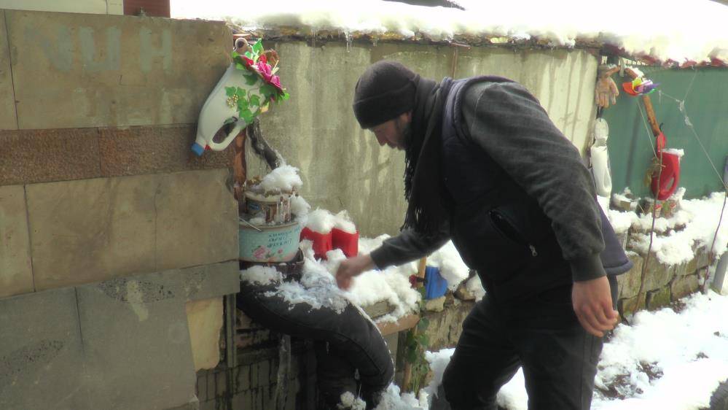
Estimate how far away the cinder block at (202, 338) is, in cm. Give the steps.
Edge pixels: (204, 299), (211, 368)
Real size ≈ 36.0 cm
Size in the image = √((211 − 204)² + (368 − 299)²) = 69 px
Focal length ≈ 610 px
Depth = focal length × real size ÷ size in the image = 610 × 36.0 ÷ 69 = 318.3 cm
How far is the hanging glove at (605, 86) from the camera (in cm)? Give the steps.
Edge pixels: (607, 64), (605, 108)
Real size ≈ 39.5 cm
Size in the image = √((607 − 605)² + (108 − 64)²) = 44 px
Depth = focal length × real size ÷ size in the image = 610 × 39.5 ÷ 44 = 547.6 cm
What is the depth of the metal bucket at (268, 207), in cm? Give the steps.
Edge pixels: (246, 207), (291, 209)
Real size ≈ 23.7 cm
Size in the image = √((291 − 246)² + (209 − 207)²) = 45 px
Depth = focal length × real size ÷ size in the image = 610 × 23.7 ÷ 45 = 321.3 cm
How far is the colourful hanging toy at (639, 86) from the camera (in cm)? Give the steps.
Edge pixels: (624, 92), (655, 82)
Real size ≈ 28.8 cm
Size in the image = √((655 − 624)² + (92 − 82)²) = 33 px
Depth = focal length × real size ÷ size in the image = 610 × 28.8 ÷ 33 = 532.4 cm
